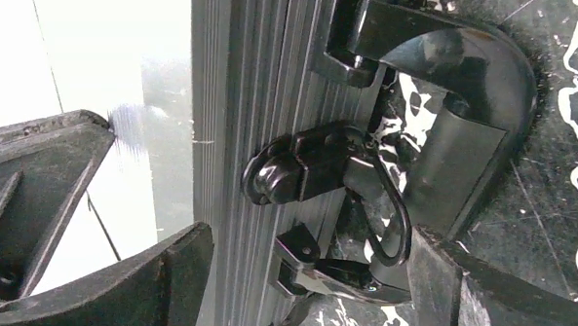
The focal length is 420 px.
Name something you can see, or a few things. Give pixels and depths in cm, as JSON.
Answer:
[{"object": "side wall", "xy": [236, 90], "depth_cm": 12.8}, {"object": "black latch", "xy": [324, 169], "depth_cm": 15.9}, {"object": "carrying handle", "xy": [465, 70], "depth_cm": 11.6}]

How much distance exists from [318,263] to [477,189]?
82 mm

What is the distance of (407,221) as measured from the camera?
153 mm

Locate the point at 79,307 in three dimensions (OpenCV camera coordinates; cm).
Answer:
(-3.7, 2.6, 7.6)

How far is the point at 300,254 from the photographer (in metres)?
0.19

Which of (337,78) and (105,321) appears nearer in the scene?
(105,321)

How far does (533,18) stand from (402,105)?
0.06 m

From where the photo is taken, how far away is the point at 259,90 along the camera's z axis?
132mm

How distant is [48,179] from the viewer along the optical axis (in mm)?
177

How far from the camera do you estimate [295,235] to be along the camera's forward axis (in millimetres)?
192

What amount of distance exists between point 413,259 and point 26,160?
0.15 metres

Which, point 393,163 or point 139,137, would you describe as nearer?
point 139,137

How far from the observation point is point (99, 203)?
29.4cm

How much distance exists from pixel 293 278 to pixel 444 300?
0.364 feet

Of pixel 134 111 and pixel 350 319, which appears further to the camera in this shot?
pixel 350 319

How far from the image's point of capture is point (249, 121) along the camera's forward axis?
0.14m

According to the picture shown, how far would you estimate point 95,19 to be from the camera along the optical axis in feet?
0.51

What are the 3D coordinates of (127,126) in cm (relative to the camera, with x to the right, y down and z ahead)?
(-5.7, -1.3, 15.7)
